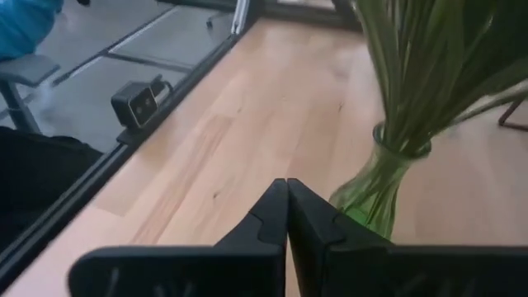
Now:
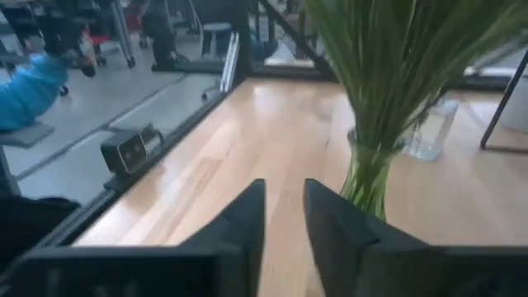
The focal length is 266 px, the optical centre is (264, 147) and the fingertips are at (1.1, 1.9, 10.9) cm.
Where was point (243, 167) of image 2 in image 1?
[255, 126]
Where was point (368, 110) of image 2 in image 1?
[403, 113]
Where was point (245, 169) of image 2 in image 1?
[257, 129]
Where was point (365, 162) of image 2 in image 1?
[386, 160]
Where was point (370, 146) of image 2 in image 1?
[395, 149]
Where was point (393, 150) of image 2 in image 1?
[417, 156]
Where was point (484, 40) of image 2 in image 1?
out of view
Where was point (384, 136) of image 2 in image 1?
[414, 138]
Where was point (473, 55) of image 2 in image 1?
out of view
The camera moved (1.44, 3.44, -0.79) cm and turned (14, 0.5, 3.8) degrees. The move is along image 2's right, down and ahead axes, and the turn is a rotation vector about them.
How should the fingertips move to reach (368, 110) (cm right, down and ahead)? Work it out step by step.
Same point in image 1: (403, 113)
Lens distortion: small
Corrected for the turn = (403, 113) rotated by (-14, -0.5, -3.8) degrees = (399, 169)
Disparity in y = 169 - 110 = 59 px
Pixels from centre = 169 - 147 = 22 px
Depth = (focal length * move down - pixels from centre * move ahead) / disparity = (266 * 3.44 - 22 * (-0.79)) / 59 = (915.04 - (-17.38)) / 59 = 932.42 / 59 = 15.8 cm
Right of the camera = (x - centre x) * depth / focal length = (368 - 264) * 15.8 / 266 = 6.2 cm
Down from the camera = (y - centre y) * depth / focal length = (110 - 147) * 15.8 / 266 = -2.2 cm
Offset = (right, down, depth) - fingertips = (6.2, -2.2, 15.8) - (1.1, 1.9, 10.9) = (5.1, -4.1, 4.9) cm
Between the fingers? no
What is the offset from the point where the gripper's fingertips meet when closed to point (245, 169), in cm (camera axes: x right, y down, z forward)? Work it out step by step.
Same point in image 1: (257, 129)
Lens distortion: small
Corrected for the turn = (257, 129) rotated by (-14, -0.5, -3.8) degrees = (256, 195)
Disparity in y = 195 - 169 = 26 px
Pixels from centre = 195 - 147 = 48 px
Depth = (focal length * move down - pixels from centre * move ahead) / disparity = (266 * 3.44 - 48 * (-0.79)) / 26 = (915.04 - (-37.92)) / 26 = 952.96 / 26 = 36.7 cm
Right of the camera = (x - centre x) * depth / focal length = (245 - 264) * 36.7 / 266 = -2.6 cm
Down from the camera = (y - centre y) * depth / focal length = (169 - 147) * 36.7 / 266 = 3.0 cm
Offset = (right, down, depth) - fingertips = (-2.6, 3.0, 36.7) - (1.1, 1.9, 10.9) = (-3.7, 1.1, 25.8) cm
Between the fingers? no
